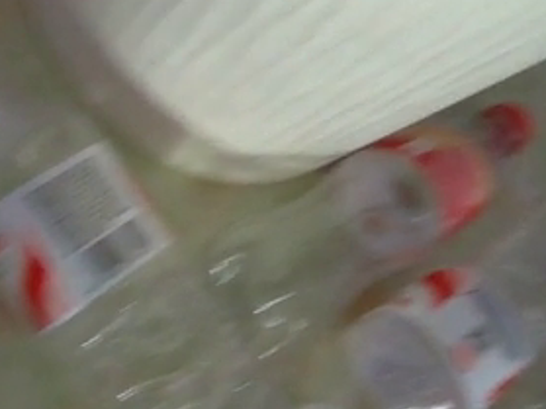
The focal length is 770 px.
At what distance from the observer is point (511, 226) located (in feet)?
1.54

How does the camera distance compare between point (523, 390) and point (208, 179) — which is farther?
point (523, 390)

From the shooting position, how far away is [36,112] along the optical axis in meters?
0.35

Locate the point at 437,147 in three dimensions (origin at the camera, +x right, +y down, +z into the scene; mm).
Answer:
(82, -29, 403)

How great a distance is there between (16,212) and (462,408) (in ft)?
0.69

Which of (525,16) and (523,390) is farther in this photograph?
(523,390)

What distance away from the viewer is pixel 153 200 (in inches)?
14.42

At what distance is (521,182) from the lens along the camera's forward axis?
52.4 cm

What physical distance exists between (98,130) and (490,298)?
202 millimetres

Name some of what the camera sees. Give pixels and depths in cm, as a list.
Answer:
- white-capped bottle (55,224): 27.1 cm

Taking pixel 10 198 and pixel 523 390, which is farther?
pixel 523 390

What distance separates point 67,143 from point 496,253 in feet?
0.80

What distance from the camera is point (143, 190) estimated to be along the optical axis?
0.37 metres

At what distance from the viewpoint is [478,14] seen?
0.775 feet

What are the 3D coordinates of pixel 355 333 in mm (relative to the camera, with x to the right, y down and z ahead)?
(36, 58, 358)

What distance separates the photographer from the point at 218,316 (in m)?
0.36

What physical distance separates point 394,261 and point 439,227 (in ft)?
0.09

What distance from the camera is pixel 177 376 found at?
1.124 feet
